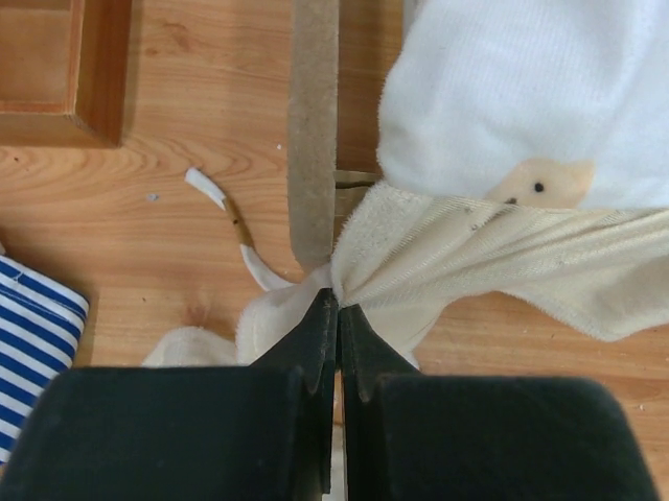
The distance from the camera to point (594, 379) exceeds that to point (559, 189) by 13.1 centimeters.
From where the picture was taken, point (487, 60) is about 10.7 centimeters away.
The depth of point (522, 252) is 13.3 centimeters.
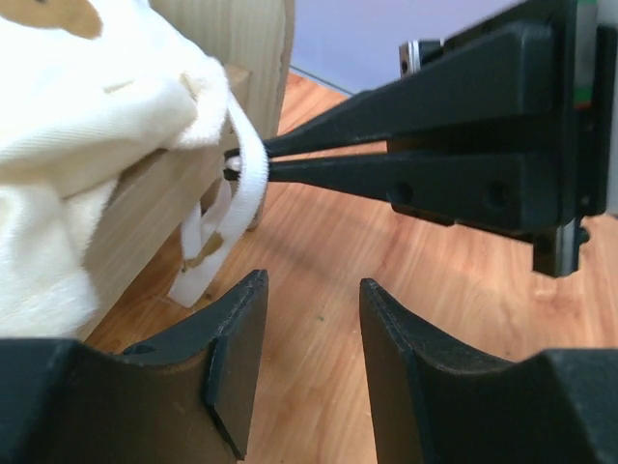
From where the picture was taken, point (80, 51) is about 11.4 centimeters away.
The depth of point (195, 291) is 17.5 centimeters.
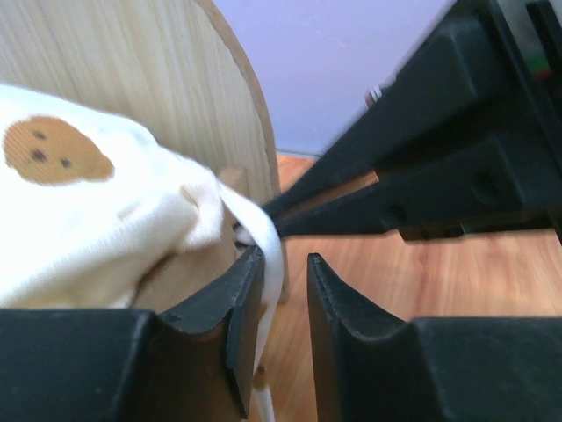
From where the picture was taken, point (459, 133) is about 9.6 centimeters away.
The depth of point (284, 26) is 46.0 centimeters.
